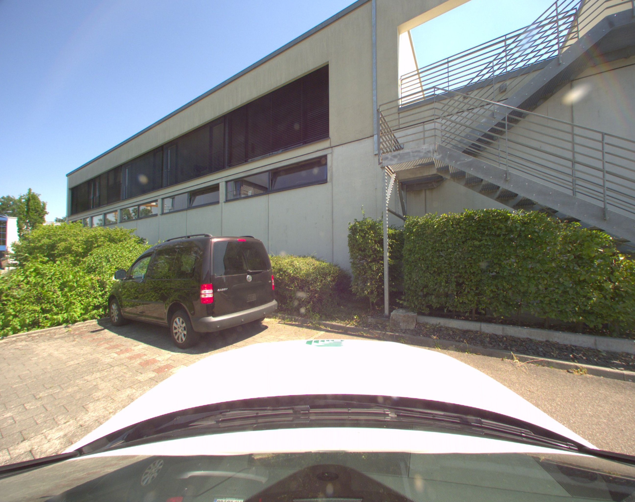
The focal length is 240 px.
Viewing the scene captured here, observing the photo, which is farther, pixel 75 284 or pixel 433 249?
pixel 75 284

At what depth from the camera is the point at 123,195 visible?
16727 mm

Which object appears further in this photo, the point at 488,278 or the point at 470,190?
the point at 470,190

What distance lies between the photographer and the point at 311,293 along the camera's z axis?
5.34m

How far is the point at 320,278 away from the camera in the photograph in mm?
5592

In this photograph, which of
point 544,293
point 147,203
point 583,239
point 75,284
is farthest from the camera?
point 147,203

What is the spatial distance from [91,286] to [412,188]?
8.72 metres

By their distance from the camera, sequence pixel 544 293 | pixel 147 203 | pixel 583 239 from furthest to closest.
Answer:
pixel 147 203, pixel 583 239, pixel 544 293

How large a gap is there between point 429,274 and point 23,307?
813cm

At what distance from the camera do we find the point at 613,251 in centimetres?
387

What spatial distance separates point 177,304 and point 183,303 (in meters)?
0.10

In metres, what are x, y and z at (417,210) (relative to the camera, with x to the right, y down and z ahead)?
(2.66, -1.07, 6.62)

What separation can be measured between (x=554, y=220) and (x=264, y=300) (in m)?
5.10

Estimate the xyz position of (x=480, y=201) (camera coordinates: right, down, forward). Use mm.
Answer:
(3836, -1154, 5755)

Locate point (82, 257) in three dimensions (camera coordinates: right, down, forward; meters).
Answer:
(-10.87, 0.35, 10.80)

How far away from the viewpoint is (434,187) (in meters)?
6.36

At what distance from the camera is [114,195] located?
17465 mm

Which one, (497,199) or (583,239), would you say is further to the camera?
(497,199)

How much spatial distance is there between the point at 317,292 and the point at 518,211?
427 centimetres

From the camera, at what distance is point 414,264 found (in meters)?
4.45

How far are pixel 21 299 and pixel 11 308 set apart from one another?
0.24m

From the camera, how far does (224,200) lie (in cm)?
1089

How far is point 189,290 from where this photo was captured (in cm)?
380
